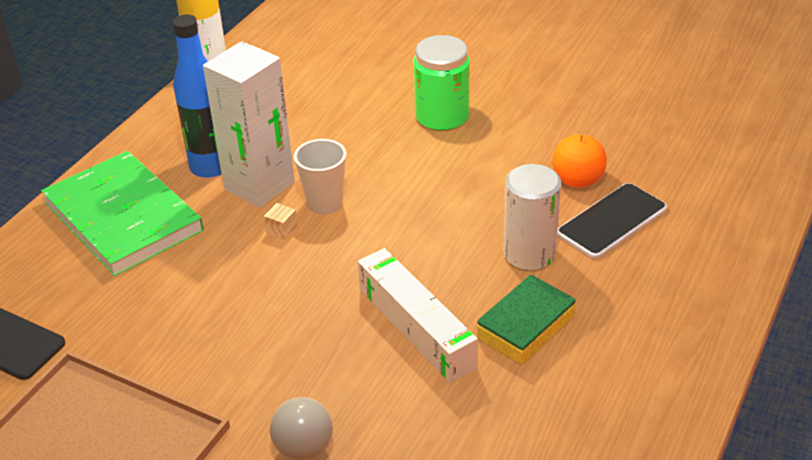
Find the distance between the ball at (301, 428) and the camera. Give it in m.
1.17 metres.
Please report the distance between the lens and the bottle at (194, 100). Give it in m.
1.50 metres.
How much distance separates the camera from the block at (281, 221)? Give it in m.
1.47 metres.
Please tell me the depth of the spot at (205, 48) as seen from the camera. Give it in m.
1.72 metres.
